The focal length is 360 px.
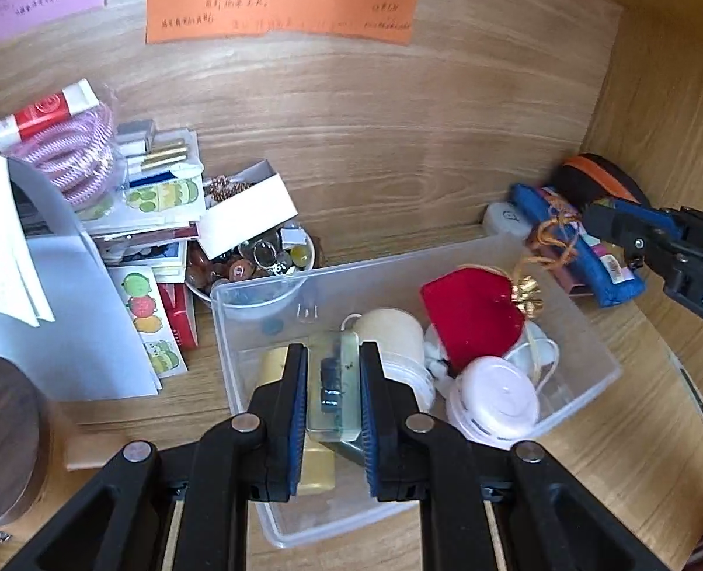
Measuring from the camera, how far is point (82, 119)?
0.148m

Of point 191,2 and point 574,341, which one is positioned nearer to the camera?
point 191,2

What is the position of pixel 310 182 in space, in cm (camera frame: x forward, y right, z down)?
(31.8, -3.7, -9.4)

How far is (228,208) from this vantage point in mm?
227

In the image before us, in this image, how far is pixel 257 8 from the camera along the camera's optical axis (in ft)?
0.627

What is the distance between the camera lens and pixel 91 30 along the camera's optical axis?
0.487ft

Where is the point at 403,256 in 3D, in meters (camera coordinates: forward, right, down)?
(0.264, 0.038, -0.021)

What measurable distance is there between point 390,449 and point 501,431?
0.147m

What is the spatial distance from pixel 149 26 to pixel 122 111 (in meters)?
0.068

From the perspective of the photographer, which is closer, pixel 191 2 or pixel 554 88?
pixel 191 2

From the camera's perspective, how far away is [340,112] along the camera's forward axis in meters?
0.280

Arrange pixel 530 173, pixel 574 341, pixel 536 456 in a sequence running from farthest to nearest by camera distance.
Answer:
pixel 530 173 → pixel 574 341 → pixel 536 456

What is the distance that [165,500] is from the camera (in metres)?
0.063

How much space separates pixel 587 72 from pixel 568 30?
7.7 centimetres

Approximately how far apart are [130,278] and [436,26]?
0.307 metres

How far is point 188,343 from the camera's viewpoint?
24.6cm

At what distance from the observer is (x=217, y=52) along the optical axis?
0.205 meters

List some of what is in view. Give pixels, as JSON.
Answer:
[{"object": "small yellowish-clear block", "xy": [336, 392]}, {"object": "clear plastic bin", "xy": [590, 339]}]
